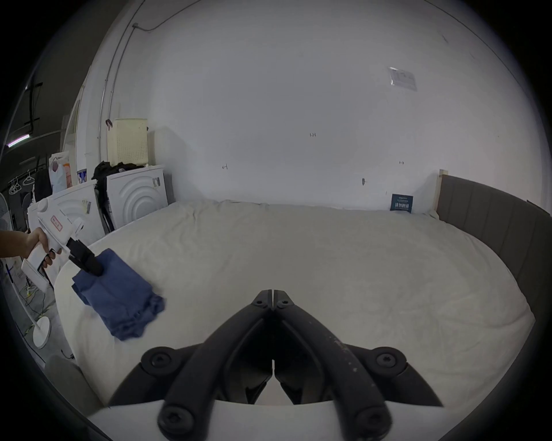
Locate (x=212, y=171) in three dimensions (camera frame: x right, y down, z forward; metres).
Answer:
(-0.503, -0.390, 1.188)

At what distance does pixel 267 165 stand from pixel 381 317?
3.395 feet

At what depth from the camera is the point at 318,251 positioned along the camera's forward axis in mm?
500

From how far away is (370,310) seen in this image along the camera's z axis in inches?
10.69

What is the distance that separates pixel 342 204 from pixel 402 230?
470 mm

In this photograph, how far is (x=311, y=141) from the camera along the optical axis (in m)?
0.94

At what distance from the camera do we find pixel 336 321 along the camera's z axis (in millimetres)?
261

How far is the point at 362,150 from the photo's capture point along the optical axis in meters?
0.88

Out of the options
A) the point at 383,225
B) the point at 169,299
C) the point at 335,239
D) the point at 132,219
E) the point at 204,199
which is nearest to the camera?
the point at 169,299

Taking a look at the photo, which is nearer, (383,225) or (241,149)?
(383,225)

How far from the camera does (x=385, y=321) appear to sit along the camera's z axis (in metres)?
0.24

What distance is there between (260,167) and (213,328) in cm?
101.1

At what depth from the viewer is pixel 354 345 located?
0.21 metres

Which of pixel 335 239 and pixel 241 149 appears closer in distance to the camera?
pixel 335 239

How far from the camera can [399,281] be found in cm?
32.9

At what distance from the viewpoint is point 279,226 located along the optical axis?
2.312ft

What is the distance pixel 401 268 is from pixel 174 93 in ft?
6.47

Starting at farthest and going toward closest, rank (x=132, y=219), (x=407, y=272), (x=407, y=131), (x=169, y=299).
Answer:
1. (x=132, y=219)
2. (x=407, y=131)
3. (x=407, y=272)
4. (x=169, y=299)

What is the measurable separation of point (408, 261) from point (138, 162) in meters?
1.93

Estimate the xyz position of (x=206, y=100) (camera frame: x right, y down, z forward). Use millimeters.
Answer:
(-550, -956, 989)

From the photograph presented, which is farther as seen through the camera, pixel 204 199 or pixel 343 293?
pixel 204 199

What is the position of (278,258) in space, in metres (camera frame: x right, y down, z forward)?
(0.007, 0.110, 0.473)

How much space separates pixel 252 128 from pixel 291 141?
0.29 m
